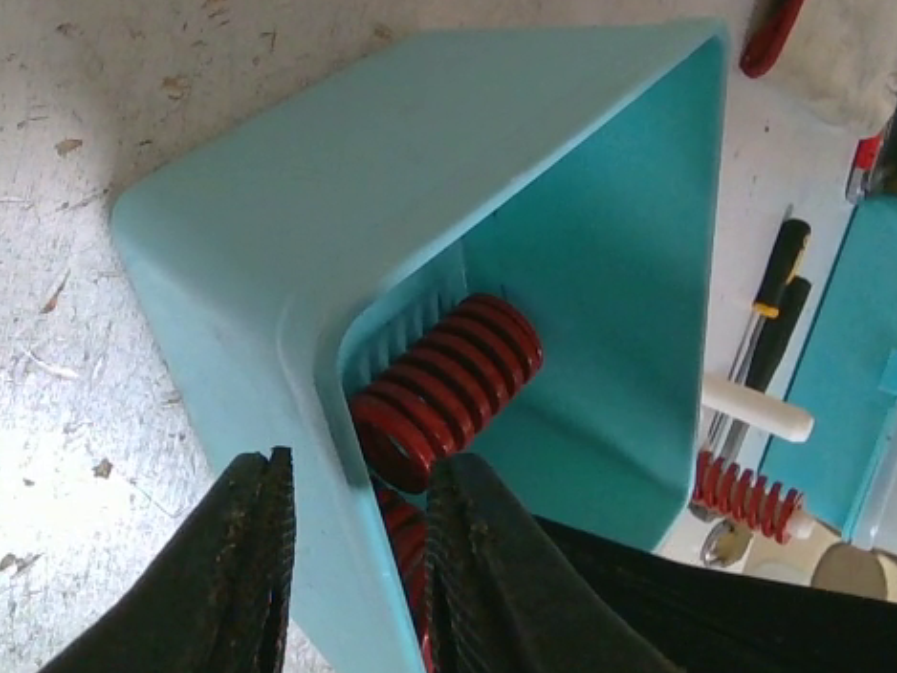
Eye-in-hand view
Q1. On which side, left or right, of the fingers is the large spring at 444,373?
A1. right

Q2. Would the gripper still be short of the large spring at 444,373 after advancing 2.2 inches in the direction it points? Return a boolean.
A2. true

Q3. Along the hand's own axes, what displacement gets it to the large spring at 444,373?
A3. right 0.7 inches, down 1.7 inches and forward 3.3 inches

